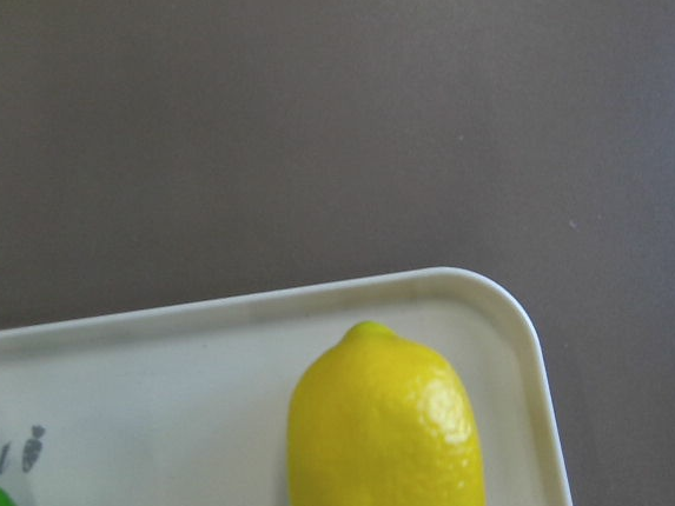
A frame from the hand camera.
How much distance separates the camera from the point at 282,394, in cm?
The point at 282,394 sits about 21.5 centimetres away.

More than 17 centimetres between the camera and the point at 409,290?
Yes.

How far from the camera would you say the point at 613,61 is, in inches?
It's 9.1 inches away.

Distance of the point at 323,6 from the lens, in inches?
Depth: 9.5 inches.

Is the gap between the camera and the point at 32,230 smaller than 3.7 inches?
No.

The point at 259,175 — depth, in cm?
Maybe 23.1 centimetres.

